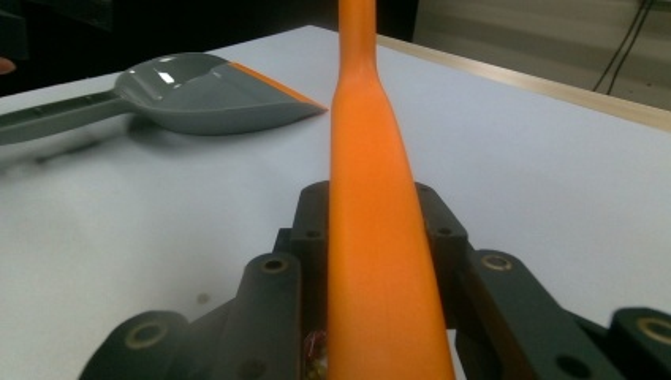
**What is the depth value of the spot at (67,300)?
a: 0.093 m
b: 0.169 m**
b: 0.169 m

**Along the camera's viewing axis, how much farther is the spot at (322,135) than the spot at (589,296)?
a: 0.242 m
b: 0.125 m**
b: 0.125 m

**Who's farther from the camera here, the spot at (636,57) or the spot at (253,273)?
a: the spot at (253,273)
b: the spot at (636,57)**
b: the spot at (636,57)

